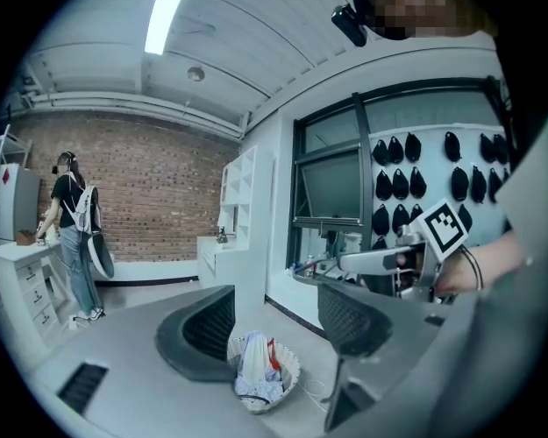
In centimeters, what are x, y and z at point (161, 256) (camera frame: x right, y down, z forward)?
(-165.7, 54.8, 158.1)

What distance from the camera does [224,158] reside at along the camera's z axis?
85.72 inches

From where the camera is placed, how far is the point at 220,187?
7.134ft

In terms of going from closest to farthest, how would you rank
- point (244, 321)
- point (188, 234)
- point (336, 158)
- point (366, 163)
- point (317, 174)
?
point (366, 163)
point (244, 321)
point (336, 158)
point (317, 174)
point (188, 234)

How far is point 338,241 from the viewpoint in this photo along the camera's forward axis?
1.446 metres

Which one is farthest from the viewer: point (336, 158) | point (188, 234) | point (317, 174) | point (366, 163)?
point (188, 234)

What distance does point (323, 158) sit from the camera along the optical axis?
1456mm

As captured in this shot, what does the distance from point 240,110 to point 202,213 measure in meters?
1.863

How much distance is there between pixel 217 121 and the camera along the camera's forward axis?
1636mm

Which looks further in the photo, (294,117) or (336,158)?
(294,117)

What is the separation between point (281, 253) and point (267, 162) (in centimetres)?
111.5

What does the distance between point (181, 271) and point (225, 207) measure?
4.140ft

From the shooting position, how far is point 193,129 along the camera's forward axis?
1.759 m

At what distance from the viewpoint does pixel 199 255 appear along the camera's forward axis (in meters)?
1.750

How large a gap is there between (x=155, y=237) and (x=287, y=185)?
1.997 m

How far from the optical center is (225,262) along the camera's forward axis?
1164mm

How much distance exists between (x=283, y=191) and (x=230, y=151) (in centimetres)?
145.0

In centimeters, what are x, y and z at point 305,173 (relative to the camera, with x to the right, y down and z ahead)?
(43.4, -63.7, 174.4)

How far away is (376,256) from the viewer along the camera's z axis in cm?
14.4

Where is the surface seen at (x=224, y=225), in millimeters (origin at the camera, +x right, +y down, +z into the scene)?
(-613, 81, 1569)

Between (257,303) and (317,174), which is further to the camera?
(317,174)

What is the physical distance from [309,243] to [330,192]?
72.7cm

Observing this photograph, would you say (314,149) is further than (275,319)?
Yes
